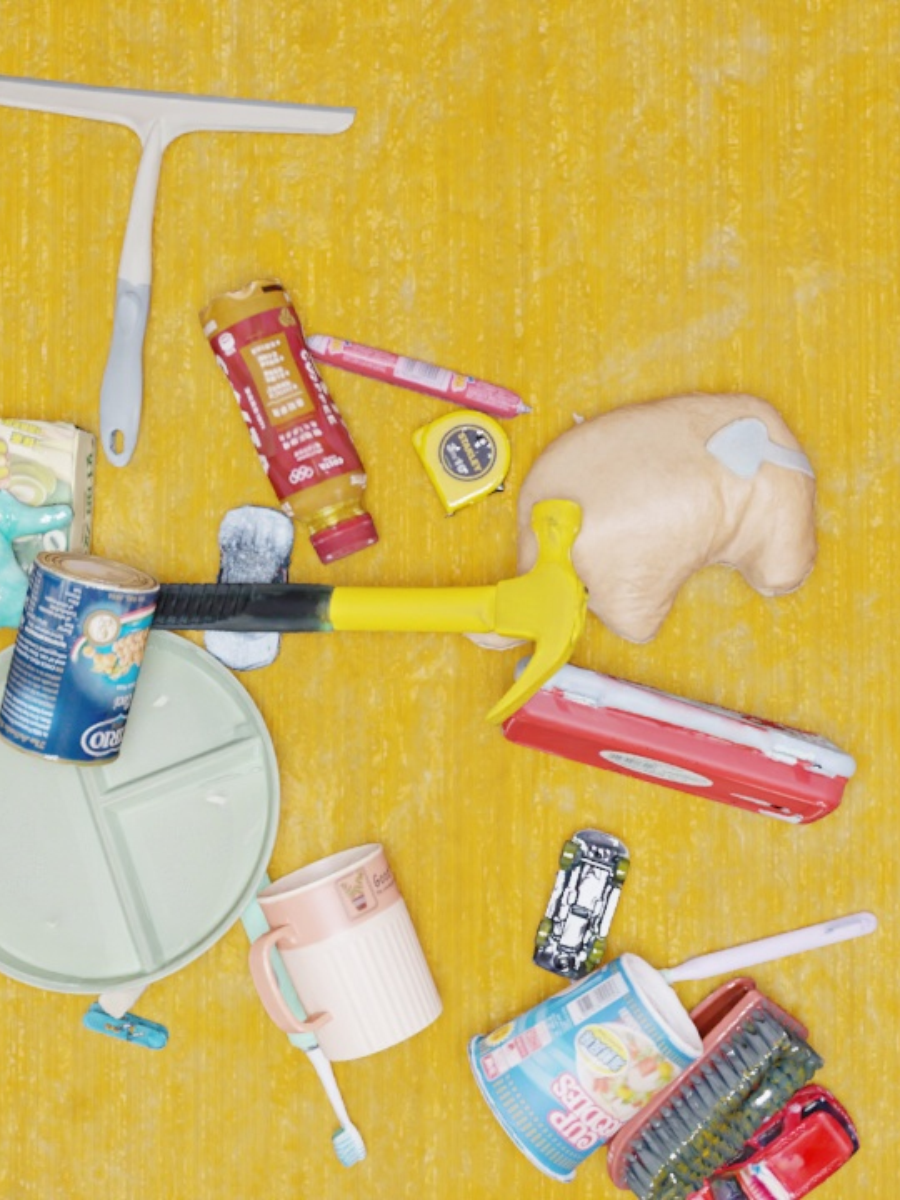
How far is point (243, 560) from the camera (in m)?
0.944
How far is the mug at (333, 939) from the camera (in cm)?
91.0
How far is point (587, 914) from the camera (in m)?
0.916
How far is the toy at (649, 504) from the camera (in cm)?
91.5
